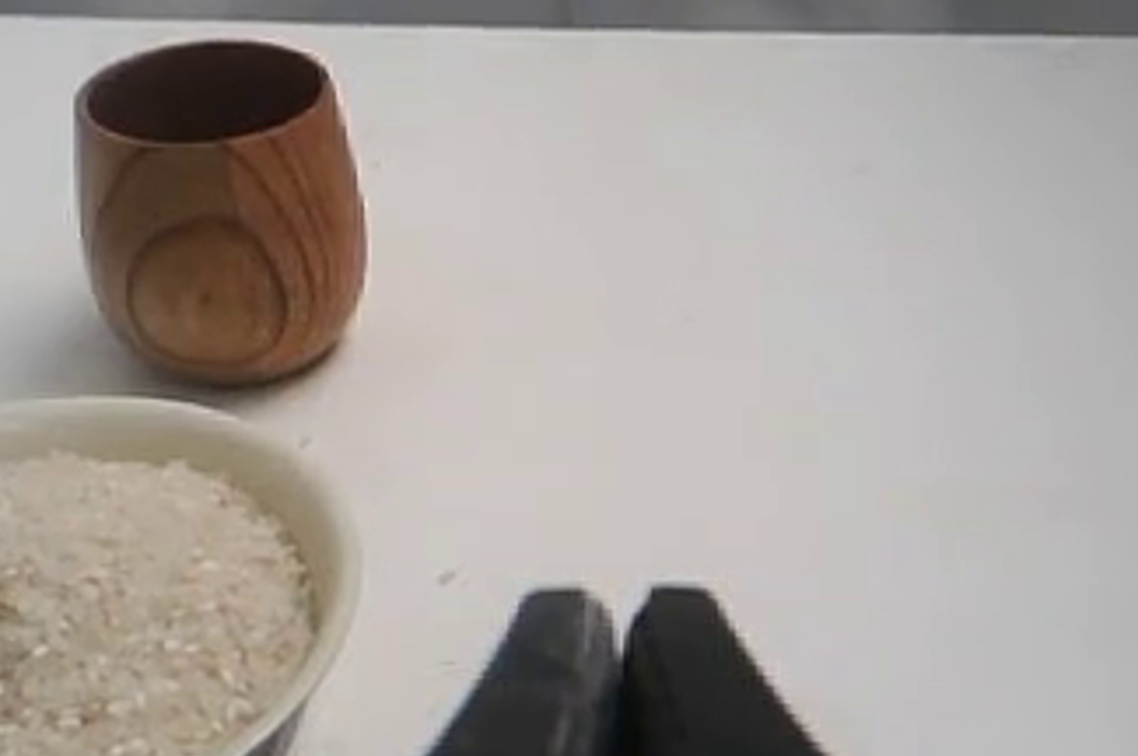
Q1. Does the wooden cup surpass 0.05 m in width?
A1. Yep.

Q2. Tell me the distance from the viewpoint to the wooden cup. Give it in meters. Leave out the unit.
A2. 0.439

